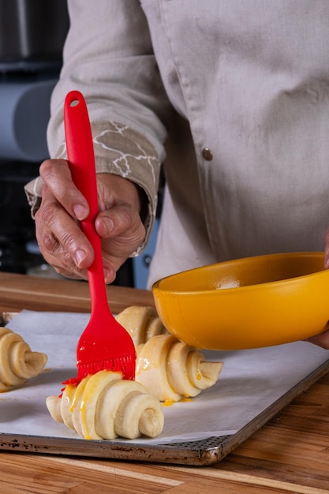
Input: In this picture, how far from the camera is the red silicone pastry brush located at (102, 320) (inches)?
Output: I'd say 36.0 in.
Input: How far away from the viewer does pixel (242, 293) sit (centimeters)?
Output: Approximately 87.6 cm.
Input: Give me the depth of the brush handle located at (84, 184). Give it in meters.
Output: The depth is 0.942 m.
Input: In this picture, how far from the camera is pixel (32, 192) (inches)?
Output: Around 43.5 in.
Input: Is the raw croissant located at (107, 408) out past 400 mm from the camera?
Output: yes
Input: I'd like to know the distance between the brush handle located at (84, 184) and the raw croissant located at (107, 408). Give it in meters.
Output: My estimate is 0.182 m.
